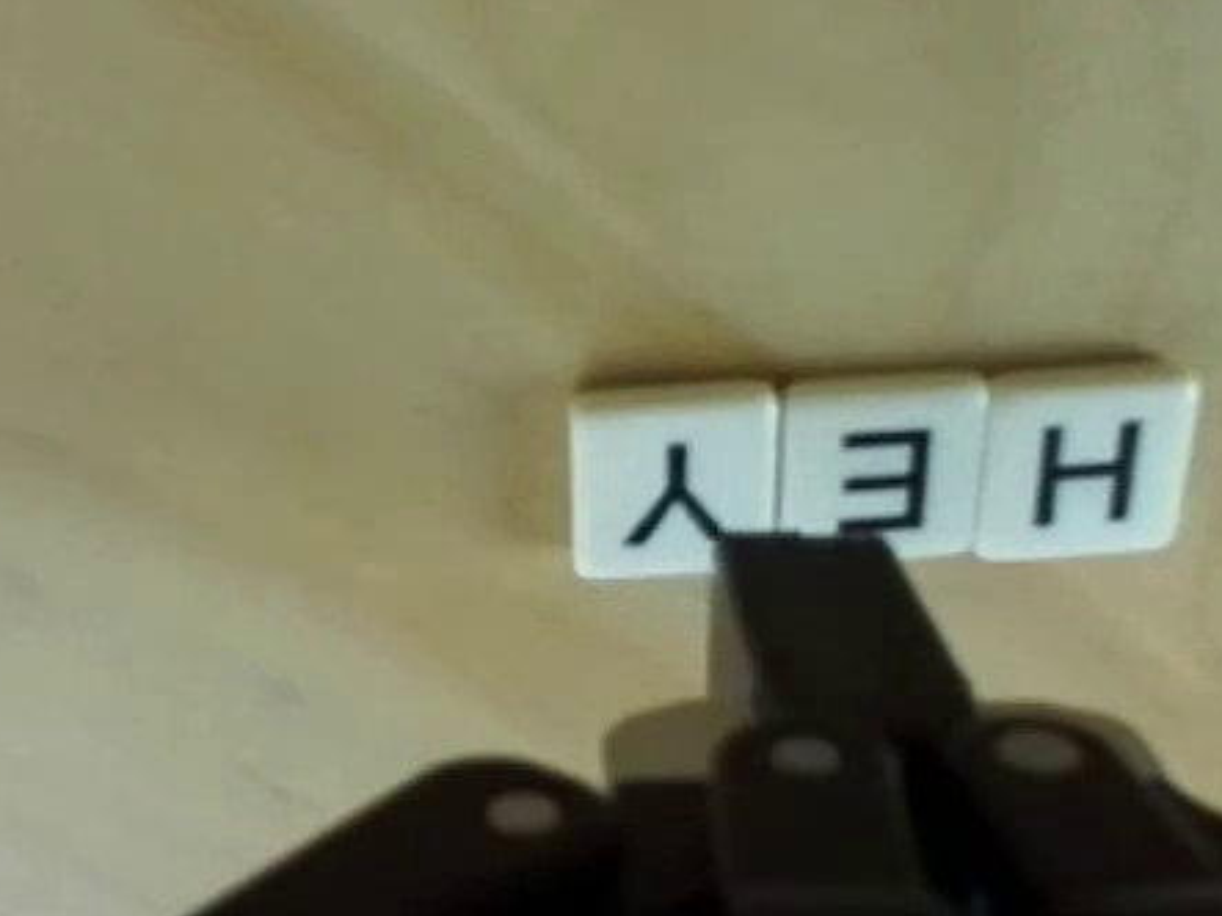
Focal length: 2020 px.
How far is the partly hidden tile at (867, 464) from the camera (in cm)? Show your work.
Real span ≈ 1.9 cm
Endpoints: (782, 464), (983, 464)
Span in the image = 983 - 782 = 201 px
Distance from the camera = focal length · real span / span in the image = 2020 · 1.9 / 201 = 19.1 cm
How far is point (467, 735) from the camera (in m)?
0.205
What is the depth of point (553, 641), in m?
0.199
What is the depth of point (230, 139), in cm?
16.9
